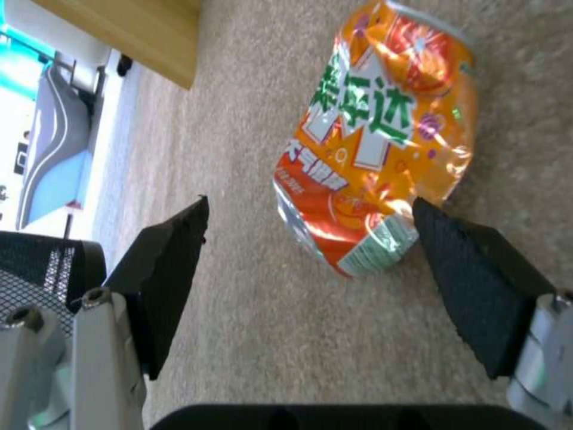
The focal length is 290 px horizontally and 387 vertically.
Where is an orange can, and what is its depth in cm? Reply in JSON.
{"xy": [382, 139], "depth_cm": 14.7}
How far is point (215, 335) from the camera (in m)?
0.304
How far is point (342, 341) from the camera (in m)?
0.178
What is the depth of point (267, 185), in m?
0.274
